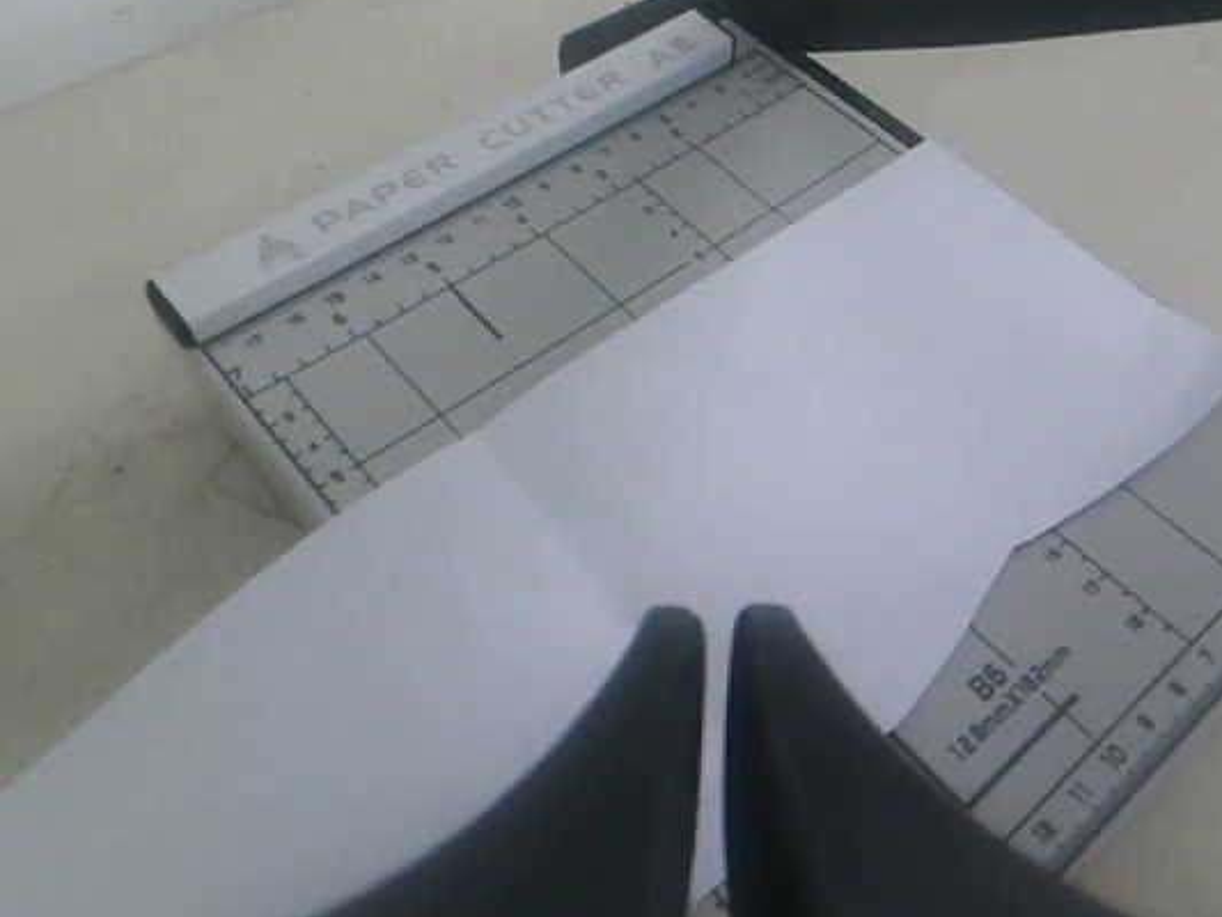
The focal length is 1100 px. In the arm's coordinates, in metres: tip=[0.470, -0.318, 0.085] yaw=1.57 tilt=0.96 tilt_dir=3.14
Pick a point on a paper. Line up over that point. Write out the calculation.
Paper: pixel (833, 434)
Spot straight below the gripper: (697, 873)
Error right in the picture ≈ 0.029 m
Error up in the picture ≈ 0.091 m
Picture right, in the arm's axes = (cos(yaw), sin(yaw)) = (cos(1.57), sin(1.57)) = (0.001, 1.000)
Picture up, in the arm's axes = (-sin(yaw), cos(yaw)) = (-1.000, 0.001)
Move = error right · picture right + error up · picture up = 0.029 · (0.001, 1.000) + 0.091 · (-1.000, 0.001) = (-0.091, 0.029) m
Target = tip + move = (0.470, -0.318) + (-0.091, 0.029) = (0.379, -0.289) m
Distance to move = √((-0.091)² + 0.029²) = 0.096 m
Lined up before moving (within 0.02 m)? 0.096 ≥ 0.02, so no
